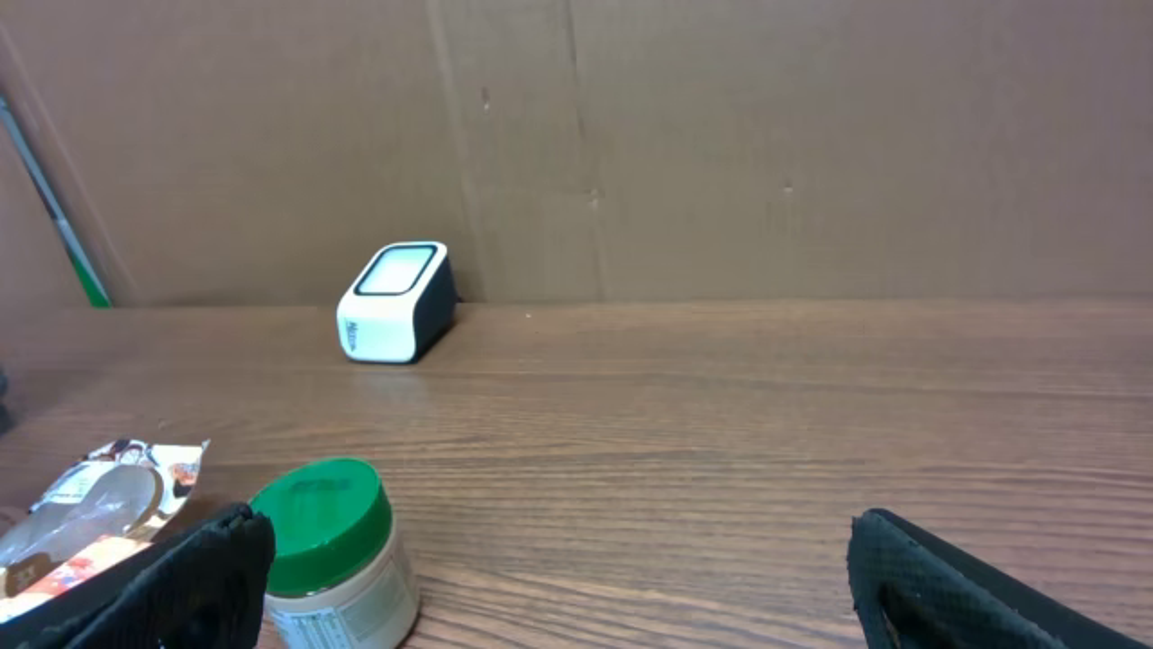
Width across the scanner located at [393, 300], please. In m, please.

roughly 0.120 m

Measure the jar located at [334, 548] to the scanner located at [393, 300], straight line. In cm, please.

roughly 35.0 cm

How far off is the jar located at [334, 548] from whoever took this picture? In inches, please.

Around 10.0 in.

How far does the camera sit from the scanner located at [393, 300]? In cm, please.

Looks like 57.4 cm.

